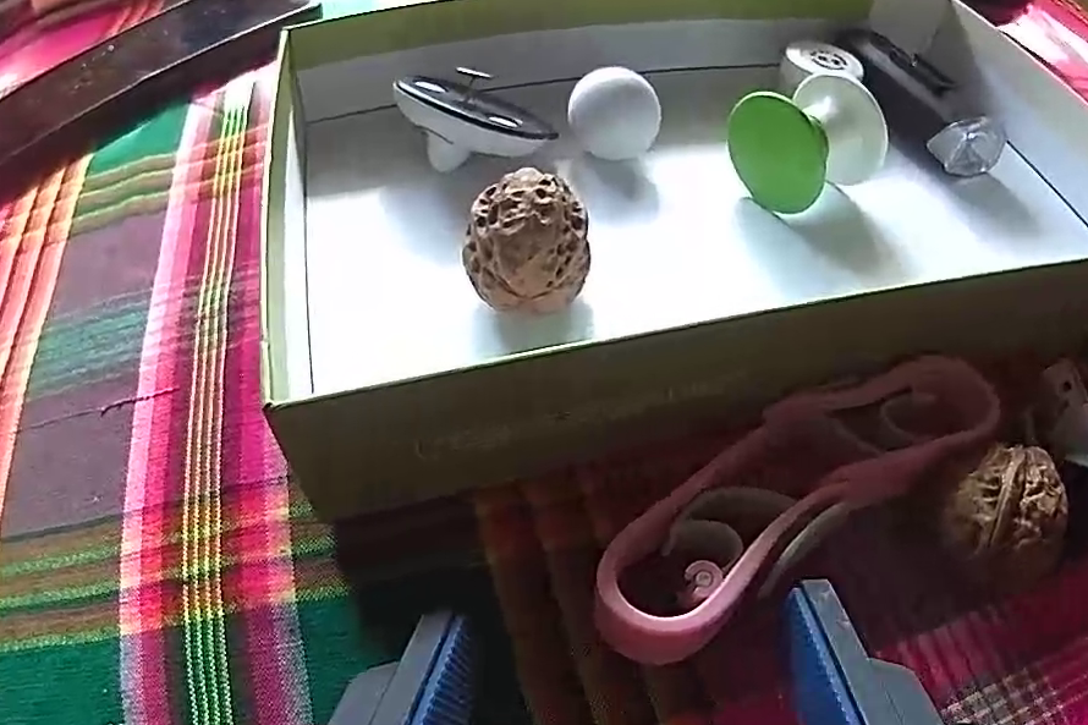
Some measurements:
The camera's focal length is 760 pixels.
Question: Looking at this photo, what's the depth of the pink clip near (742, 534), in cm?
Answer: Approximately 13.4 centimeters

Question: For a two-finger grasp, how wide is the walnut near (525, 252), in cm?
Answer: Approximately 2.5 centimeters

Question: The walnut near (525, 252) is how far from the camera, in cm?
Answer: Approximately 14.8 centimeters

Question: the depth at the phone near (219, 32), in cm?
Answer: Approximately 23.4 centimeters

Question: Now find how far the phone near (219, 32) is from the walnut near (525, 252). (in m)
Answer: Approximately 0.199 meters

